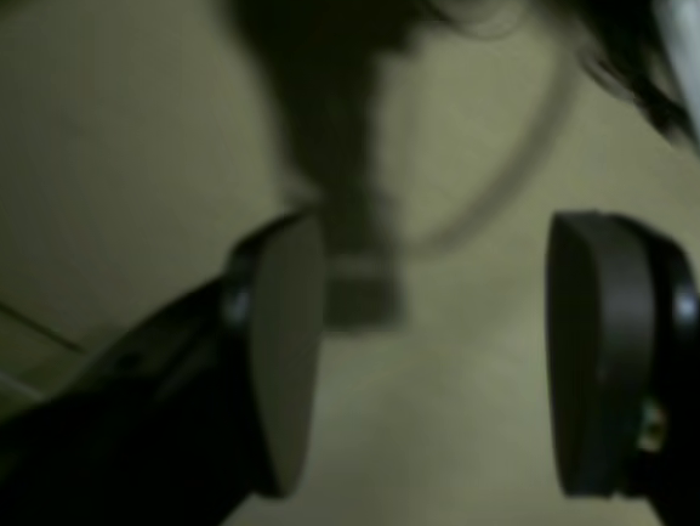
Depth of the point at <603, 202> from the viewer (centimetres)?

Approximately 22.7 cm.

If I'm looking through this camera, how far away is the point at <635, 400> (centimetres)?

Approximately 7.8 cm.

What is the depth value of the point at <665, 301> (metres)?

Approximately 0.077 m.

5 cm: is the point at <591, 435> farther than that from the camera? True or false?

True.

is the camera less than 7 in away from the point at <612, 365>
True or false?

True.

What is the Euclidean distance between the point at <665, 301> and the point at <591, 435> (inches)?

Approximately 0.8 in.

